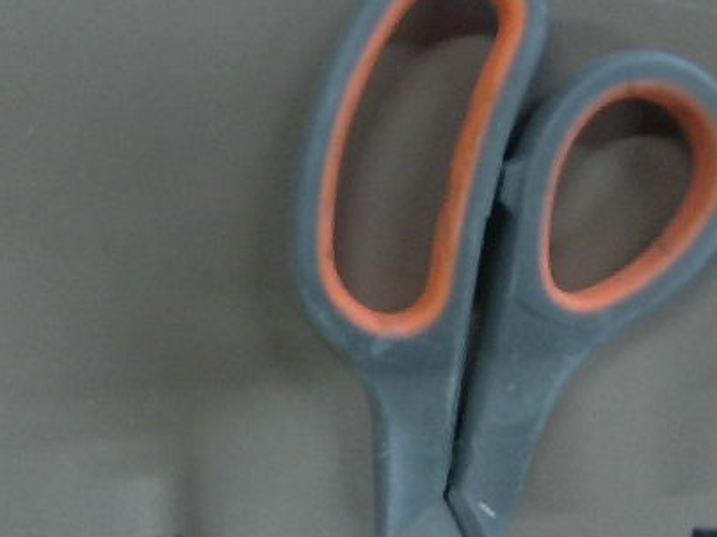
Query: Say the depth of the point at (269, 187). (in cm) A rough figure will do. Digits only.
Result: 15
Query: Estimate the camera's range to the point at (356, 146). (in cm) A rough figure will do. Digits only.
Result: 15
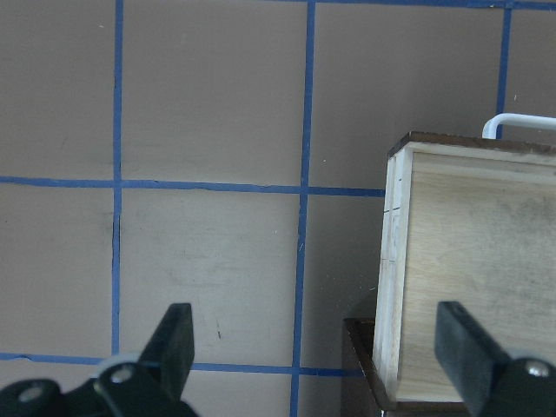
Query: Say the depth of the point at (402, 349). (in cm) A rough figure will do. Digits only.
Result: 40
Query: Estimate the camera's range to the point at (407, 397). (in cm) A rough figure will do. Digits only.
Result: 39
